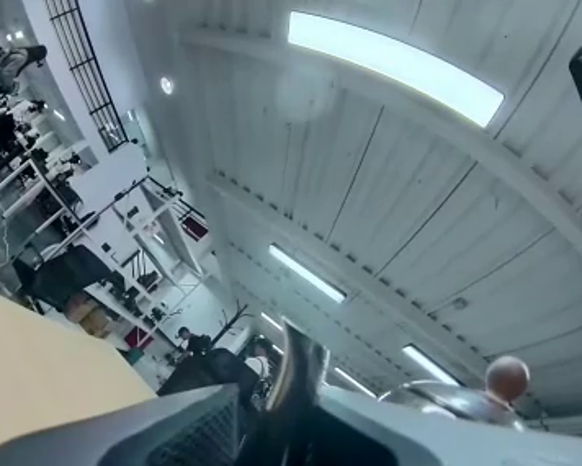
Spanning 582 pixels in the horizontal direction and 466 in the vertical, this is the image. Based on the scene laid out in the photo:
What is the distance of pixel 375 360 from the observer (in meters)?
3.036

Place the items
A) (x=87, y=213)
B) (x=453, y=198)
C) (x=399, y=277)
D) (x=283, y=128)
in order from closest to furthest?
(x=453, y=198), (x=283, y=128), (x=399, y=277), (x=87, y=213)

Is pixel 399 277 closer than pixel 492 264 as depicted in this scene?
No

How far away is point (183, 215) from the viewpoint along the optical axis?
499.0cm

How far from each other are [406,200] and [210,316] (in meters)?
3.018

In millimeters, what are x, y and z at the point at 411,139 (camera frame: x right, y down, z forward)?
(604, -482, 1190)

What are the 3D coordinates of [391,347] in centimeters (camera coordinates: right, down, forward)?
(121.3, 131.8, 263.1)

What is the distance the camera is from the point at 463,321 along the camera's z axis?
1.658 m

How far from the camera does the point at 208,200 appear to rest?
2.738 metres

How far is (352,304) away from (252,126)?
2.000 m

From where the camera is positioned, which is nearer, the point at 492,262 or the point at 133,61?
the point at 492,262

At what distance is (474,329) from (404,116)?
5.416 ft

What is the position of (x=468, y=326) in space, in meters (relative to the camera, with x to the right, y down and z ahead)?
(1.420, 0.686, 1.655)

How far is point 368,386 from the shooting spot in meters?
3.301

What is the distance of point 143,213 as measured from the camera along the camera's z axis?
1.910 meters

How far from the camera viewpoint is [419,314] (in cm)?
187.9

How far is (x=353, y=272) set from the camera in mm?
2035

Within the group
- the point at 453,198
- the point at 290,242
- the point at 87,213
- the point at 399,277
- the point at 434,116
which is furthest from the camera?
the point at 87,213

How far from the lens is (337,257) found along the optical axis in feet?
6.878

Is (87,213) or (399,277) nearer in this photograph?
(399,277)

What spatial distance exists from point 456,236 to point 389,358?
2184 mm

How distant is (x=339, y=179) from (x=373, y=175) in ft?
0.813

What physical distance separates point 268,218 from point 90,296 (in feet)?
5.368
